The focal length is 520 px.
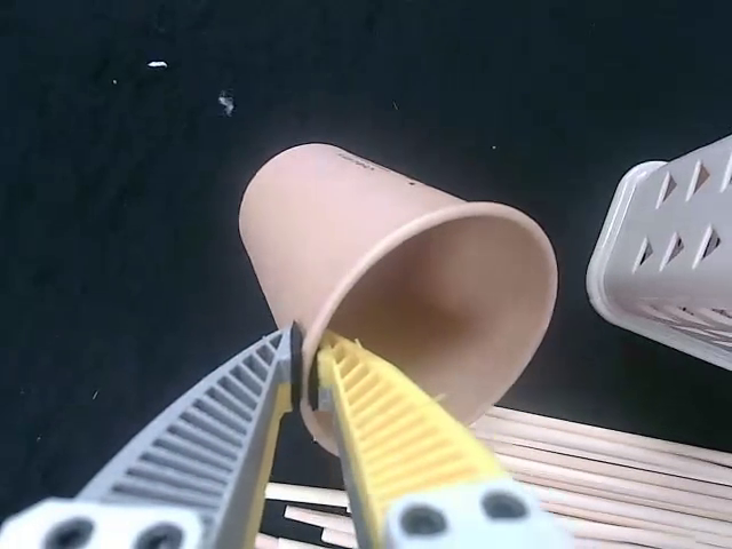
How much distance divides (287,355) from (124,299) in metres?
0.120

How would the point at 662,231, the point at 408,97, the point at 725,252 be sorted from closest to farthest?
the point at 725,252
the point at 662,231
the point at 408,97

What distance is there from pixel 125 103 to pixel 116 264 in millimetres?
66

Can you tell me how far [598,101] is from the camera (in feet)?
0.735

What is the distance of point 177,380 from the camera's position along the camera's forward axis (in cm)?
20.8

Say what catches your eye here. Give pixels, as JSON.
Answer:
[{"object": "tan paper cup", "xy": [400, 310]}]

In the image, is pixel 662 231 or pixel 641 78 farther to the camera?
pixel 641 78

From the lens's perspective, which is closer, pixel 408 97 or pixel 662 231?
pixel 662 231

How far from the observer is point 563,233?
0.220 meters

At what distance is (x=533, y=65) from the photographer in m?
0.224

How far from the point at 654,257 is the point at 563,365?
0.058m

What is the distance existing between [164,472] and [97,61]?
0.633 feet

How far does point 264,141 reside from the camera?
0.216 m

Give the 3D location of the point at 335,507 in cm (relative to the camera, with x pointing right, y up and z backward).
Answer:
(-0.7, -9.5, -20.7)

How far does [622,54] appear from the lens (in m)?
0.226

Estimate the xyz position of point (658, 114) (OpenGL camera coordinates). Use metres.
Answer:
(0.131, 0.066, -0.225)

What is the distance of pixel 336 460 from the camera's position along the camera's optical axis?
0.208 metres

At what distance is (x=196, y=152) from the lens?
21.5 cm
